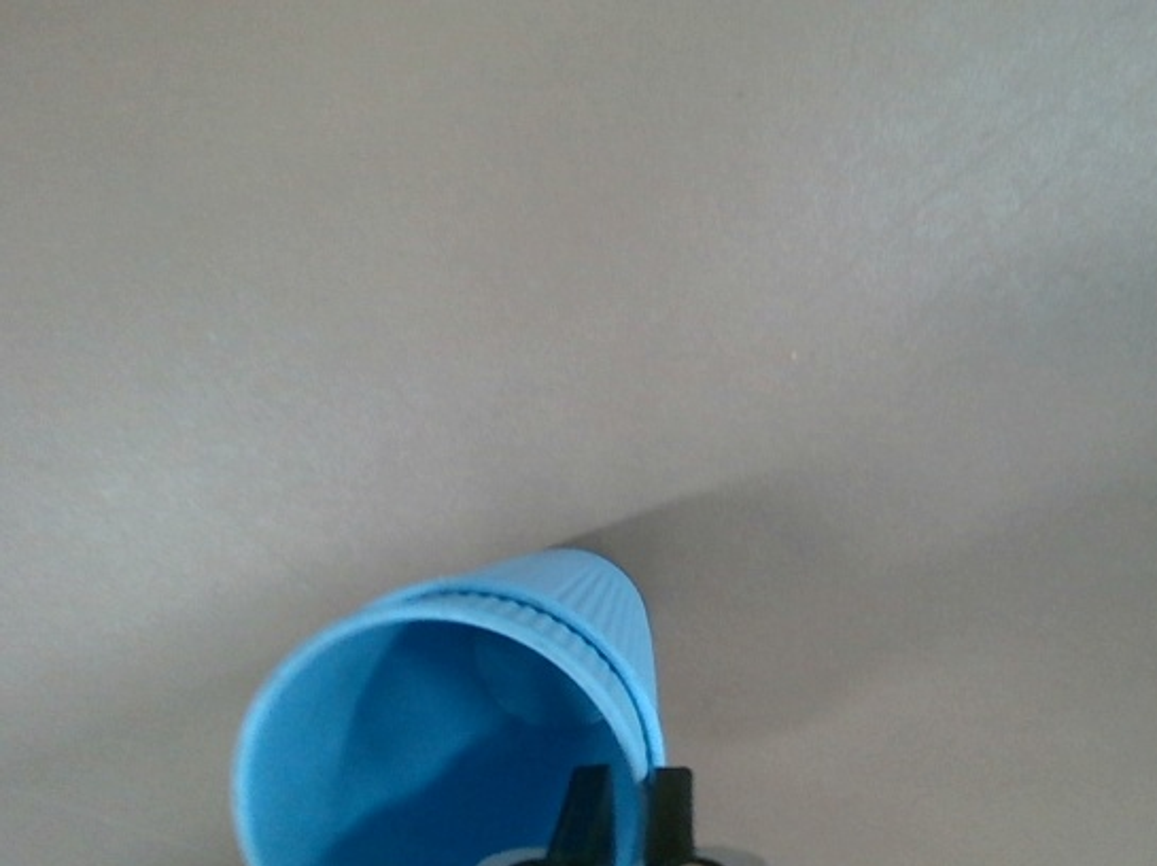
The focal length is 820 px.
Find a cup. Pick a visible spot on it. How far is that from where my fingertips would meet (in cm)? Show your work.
Where the fingertips would meet: pixel (630, 811), depth ~ 16.4 cm
Cup: pixel (427, 767), depth ~ 21.3 cm
Forward = object depth - fingertip depth = 21.3 - 16.4 = 4.9 cm
Right of the fingertips ~ -5.6 cm
Down from the fingertips ~ 0.7 cm
Distance = sqrt(forward**2 + right**2 + down**2) = sqrt(4.9**2 + (-5.6)**2 + 0.7**2) = 7.5 cm
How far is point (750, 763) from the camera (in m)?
0.284
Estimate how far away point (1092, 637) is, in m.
0.273
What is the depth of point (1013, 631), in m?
0.274
